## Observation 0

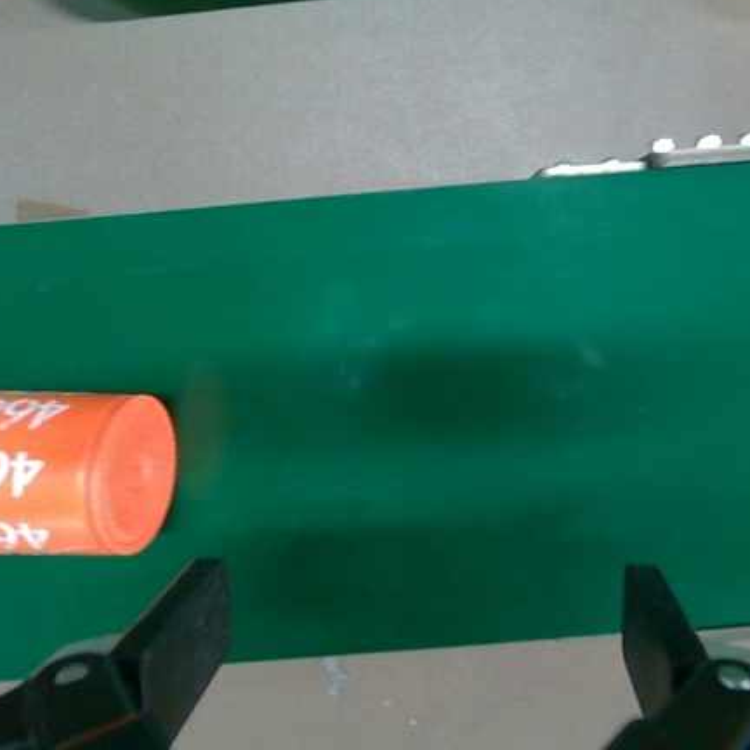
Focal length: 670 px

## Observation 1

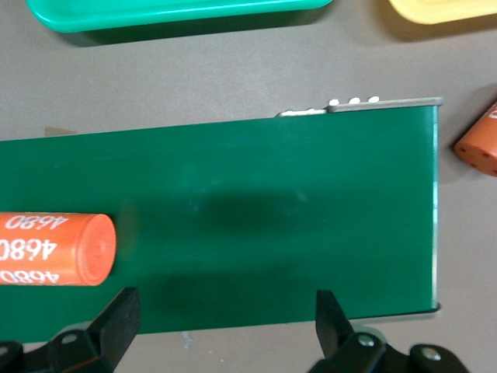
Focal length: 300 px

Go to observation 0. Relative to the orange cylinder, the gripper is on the right.
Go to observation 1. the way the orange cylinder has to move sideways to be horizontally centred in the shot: right.
